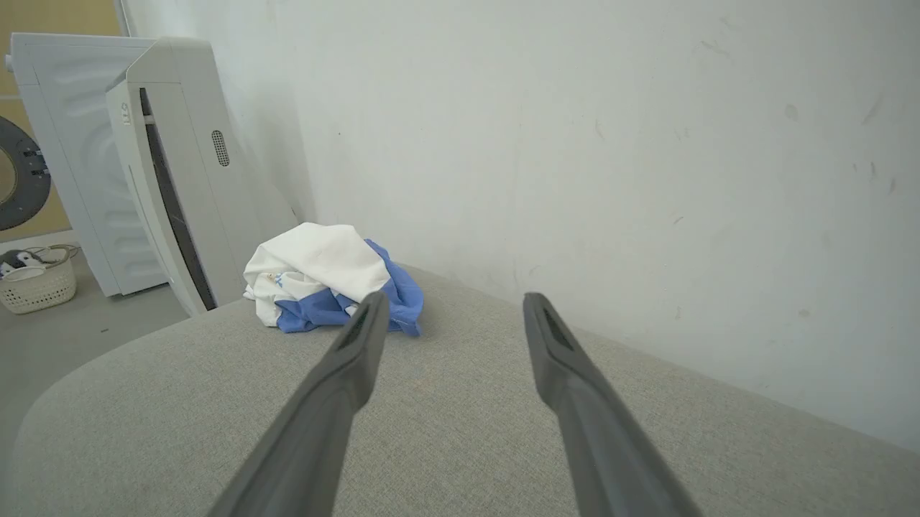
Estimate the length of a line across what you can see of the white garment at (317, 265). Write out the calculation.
Physical size ≈ 17.7 cm
Opposite edges: (246, 286), (374, 250)
Size in the image = √((374 − 246)² + (286 − 250)²) = 133 px
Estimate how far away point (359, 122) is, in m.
0.82
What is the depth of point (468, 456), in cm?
25.3
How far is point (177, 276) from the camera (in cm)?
92.1
